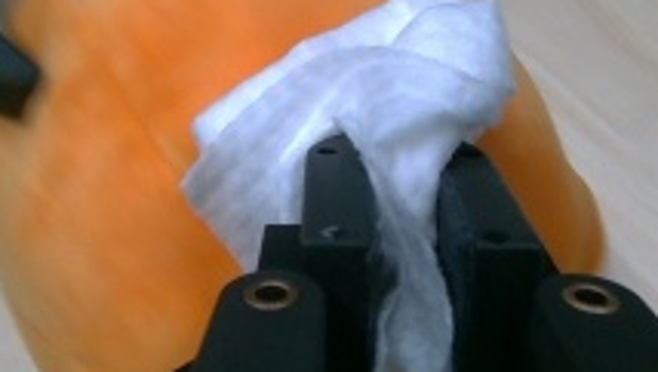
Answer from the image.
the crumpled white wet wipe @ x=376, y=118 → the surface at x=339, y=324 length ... 3.0 centimeters.
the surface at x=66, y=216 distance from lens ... 10.4 centimeters.
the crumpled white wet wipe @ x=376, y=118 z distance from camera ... 9.2 centimeters.
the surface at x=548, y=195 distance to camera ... 12.3 centimeters.
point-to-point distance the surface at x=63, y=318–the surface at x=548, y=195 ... 8.5 centimeters.
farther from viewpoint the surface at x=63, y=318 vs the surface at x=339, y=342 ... The surface at x=63, y=318.
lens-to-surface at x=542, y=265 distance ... 7.4 centimeters.
